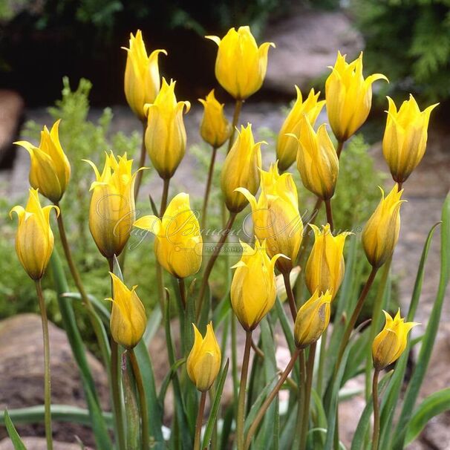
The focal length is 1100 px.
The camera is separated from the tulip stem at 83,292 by 69cm.
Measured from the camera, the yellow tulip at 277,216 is 57cm away.
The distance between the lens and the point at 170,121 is 63cm.
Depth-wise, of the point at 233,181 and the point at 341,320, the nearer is the point at 233,181.
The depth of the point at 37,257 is 60cm.
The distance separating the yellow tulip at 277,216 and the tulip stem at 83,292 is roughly 17cm.
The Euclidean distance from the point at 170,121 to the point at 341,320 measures 20cm.
